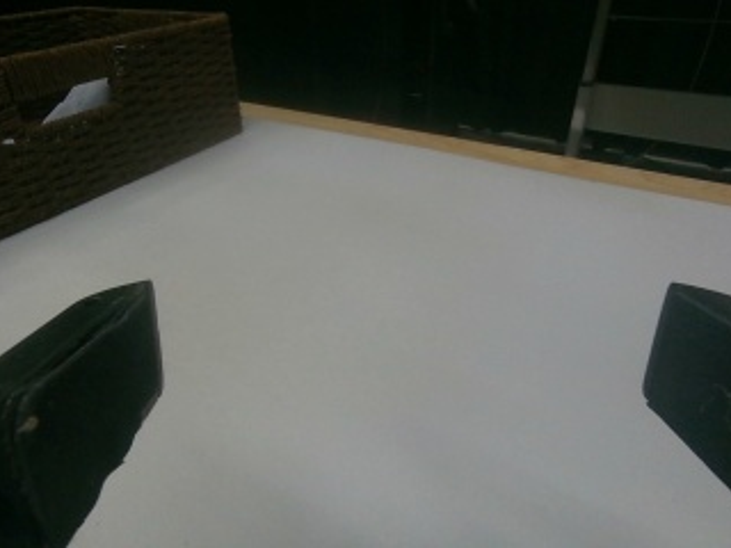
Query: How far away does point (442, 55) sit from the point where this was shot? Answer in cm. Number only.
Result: 175
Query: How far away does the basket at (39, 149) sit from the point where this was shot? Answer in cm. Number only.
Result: 37
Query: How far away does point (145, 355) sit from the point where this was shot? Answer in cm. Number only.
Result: 8
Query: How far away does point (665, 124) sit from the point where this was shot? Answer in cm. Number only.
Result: 159
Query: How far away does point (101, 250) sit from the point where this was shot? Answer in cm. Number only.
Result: 35
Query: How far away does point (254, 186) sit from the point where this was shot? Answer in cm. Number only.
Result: 44
